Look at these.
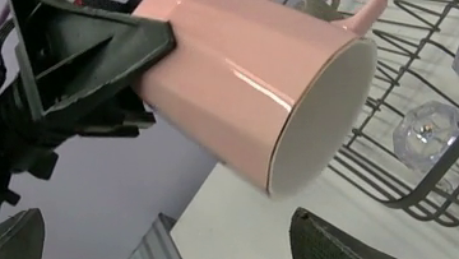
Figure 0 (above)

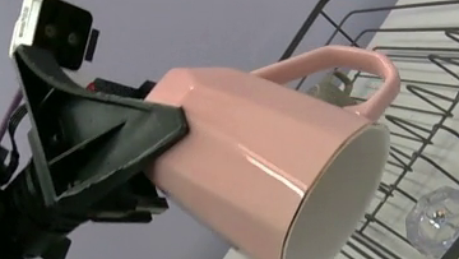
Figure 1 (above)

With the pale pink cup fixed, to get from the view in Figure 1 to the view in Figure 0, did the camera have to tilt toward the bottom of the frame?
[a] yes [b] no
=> [a] yes
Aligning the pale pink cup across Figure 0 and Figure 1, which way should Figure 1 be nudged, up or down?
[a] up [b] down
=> [a] up
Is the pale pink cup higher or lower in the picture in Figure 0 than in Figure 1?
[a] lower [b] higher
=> [b] higher
